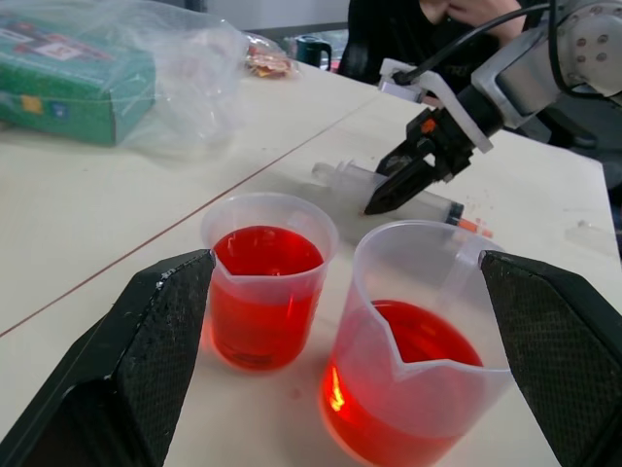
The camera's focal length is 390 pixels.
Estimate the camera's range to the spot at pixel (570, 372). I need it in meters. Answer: Approximately 0.066 m.
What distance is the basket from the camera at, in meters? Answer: No basket in view.
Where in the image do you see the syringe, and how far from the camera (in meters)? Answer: (429, 206), 0.365 m
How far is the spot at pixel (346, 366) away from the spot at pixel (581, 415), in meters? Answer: Approximately 0.127 m.
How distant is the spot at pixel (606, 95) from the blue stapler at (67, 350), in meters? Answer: No blue stapler in view.
